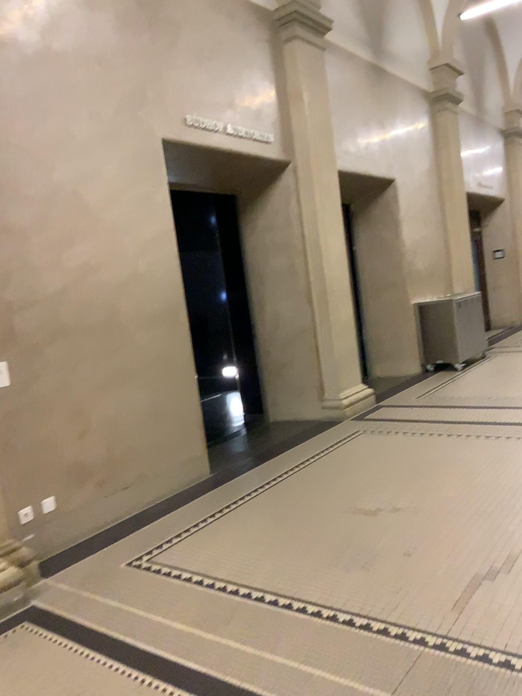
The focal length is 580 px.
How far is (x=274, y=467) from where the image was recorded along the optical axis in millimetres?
4684

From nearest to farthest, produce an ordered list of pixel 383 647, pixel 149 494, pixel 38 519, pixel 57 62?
pixel 383 647, pixel 38 519, pixel 57 62, pixel 149 494

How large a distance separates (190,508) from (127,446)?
24.9 inches

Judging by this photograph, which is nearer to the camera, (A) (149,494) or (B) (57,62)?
(B) (57,62)

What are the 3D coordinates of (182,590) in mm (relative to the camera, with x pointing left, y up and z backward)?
(387, -1246, -2893)

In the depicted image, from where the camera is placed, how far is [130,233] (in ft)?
14.0

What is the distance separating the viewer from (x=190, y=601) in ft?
9.12

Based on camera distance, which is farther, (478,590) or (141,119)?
(141,119)

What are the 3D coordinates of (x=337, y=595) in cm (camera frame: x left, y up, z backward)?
(-36, -117, -267)

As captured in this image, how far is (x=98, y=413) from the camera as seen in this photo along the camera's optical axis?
397 cm

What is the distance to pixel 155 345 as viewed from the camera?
4422 mm

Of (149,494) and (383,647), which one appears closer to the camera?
(383,647)

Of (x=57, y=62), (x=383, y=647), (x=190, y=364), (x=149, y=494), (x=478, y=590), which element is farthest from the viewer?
(x=190, y=364)

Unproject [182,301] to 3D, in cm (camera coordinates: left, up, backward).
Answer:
(65, 32, -486)

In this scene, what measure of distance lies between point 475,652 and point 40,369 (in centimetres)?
279

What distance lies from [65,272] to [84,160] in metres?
0.81

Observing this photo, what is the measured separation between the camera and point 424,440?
488 centimetres

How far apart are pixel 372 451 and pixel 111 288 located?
245 cm

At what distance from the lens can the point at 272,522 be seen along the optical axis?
3.63 m

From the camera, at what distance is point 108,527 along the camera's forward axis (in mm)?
3934

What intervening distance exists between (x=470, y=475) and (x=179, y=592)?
2.16 meters

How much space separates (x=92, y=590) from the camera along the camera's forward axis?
3.01 metres

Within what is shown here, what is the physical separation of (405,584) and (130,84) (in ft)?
12.6
